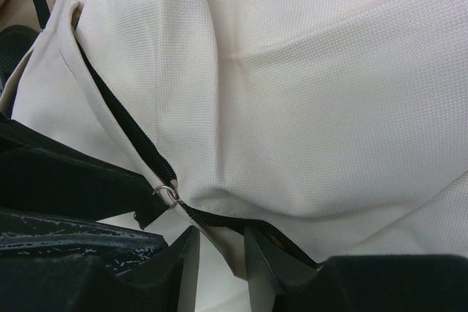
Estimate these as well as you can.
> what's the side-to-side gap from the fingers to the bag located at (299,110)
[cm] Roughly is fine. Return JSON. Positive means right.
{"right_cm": 3}
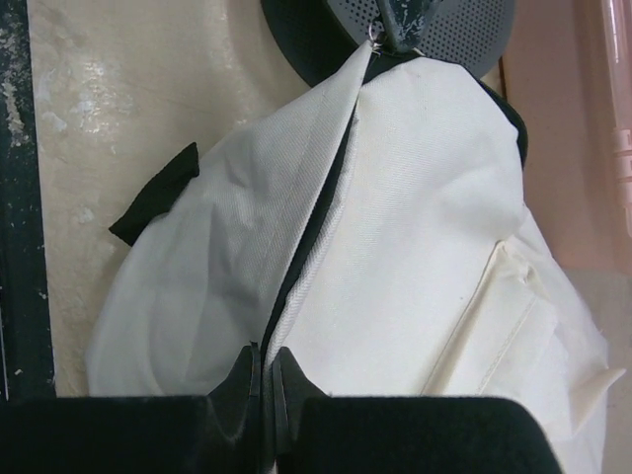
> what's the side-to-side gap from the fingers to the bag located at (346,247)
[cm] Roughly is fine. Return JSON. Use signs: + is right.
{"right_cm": 3}
